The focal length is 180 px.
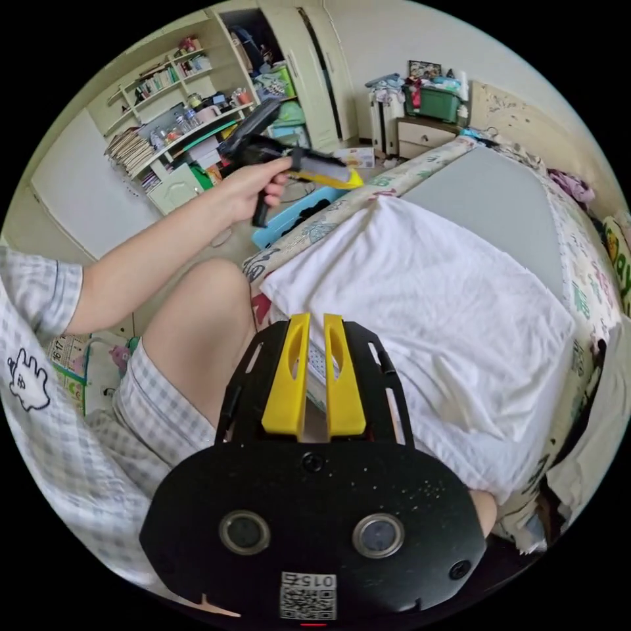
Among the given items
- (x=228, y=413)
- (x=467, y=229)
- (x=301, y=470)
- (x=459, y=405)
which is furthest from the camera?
(x=467, y=229)

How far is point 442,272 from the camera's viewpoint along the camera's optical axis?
25.5cm

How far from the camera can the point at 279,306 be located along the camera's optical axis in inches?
11.96

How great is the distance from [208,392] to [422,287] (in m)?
0.39

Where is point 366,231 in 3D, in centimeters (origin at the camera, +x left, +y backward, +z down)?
(-10.0, -32.3, -16.6)

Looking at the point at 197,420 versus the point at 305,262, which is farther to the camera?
the point at 305,262

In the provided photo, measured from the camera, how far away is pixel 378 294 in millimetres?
264

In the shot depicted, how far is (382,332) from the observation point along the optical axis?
9.38 inches

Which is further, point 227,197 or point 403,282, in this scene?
point 403,282

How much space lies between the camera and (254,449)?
46mm

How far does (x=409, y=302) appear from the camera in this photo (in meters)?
0.25

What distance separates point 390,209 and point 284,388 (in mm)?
400

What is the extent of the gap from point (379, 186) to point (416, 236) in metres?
0.29

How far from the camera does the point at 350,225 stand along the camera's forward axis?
1.174 feet

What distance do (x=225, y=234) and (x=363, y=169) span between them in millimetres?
1520

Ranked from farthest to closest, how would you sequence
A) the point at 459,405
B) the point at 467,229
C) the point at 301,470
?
the point at 467,229
the point at 459,405
the point at 301,470

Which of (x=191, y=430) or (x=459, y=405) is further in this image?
(x=191, y=430)

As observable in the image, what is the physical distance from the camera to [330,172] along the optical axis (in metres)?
0.21

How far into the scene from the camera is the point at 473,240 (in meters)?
0.26

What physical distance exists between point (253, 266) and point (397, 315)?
31.7 centimetres

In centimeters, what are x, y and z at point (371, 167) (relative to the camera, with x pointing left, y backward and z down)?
(-57.9, -146.3, -152.9)

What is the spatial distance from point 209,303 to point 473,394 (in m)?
0.43

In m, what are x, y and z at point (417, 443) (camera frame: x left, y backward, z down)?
(-0.137, -0.189, 0.166)
